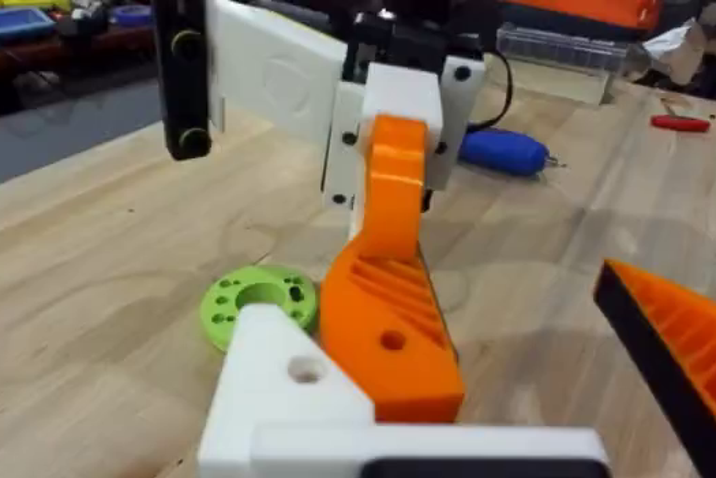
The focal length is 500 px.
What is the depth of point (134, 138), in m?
0.64
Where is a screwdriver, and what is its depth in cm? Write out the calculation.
Location: (503, 150)
Edge pixels: (504, 172), (514, 133)
Apparent size = √((514 - 504)² + (172 - 133)²) = 40 px
Real size ≈ 4.6 cm
Distance from the camera = focal length × real size / apparent size = 500 × 4.6 / 40 = 57.5 cm
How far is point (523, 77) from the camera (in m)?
0.82
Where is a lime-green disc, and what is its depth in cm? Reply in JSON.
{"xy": [267, 284], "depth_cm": 40.0}
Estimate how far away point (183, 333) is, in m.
0.38
